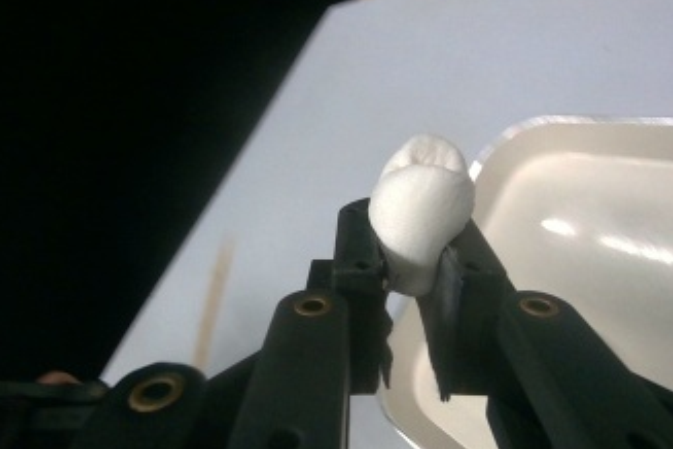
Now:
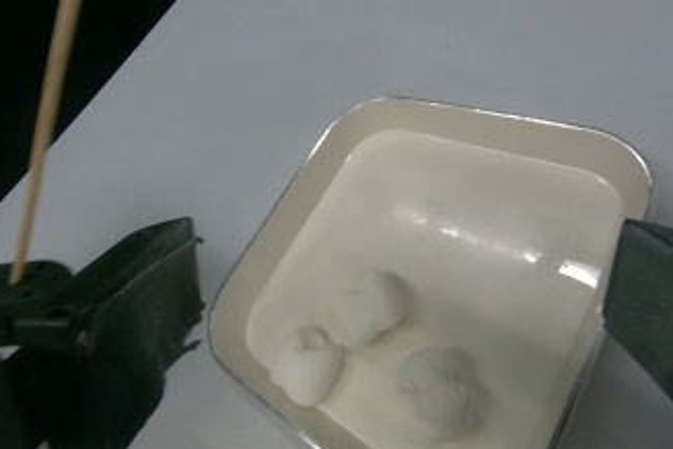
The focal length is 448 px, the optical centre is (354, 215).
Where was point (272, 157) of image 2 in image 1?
hidden
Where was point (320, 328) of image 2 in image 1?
hidden
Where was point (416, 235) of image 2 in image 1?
[602, 276]
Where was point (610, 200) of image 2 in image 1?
out of view
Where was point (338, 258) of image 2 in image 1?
hidden
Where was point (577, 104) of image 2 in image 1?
out of view
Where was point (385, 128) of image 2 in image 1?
[543, 153]
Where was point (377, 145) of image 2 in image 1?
[535, 172]
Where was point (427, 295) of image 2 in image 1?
[628, 350]
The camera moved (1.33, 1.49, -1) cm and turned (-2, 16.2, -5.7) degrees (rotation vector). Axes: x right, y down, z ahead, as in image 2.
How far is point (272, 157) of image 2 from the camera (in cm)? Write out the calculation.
Same point in image 1: hidden, so can't triangulate
Depth ≈ 27.3 cm
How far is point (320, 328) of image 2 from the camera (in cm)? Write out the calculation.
Same point in image 1: hidden, so can't triangulate
Depth ≈ 19.7 cm
